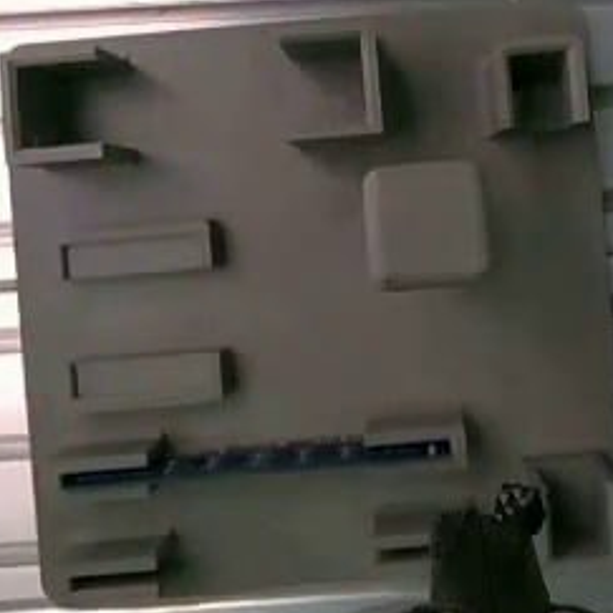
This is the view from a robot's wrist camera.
What does the grey plastic holder plate near <316, 303> measure across, in mm? That'd be about 216 millimeters.
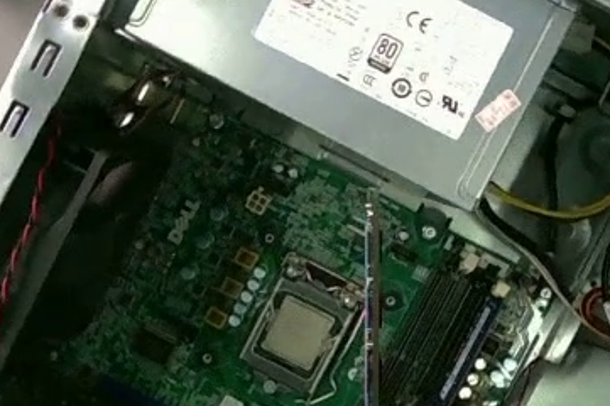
What does the CPU socket near <303, 327> measure across, in mm? That'd be about 45 millimeters.
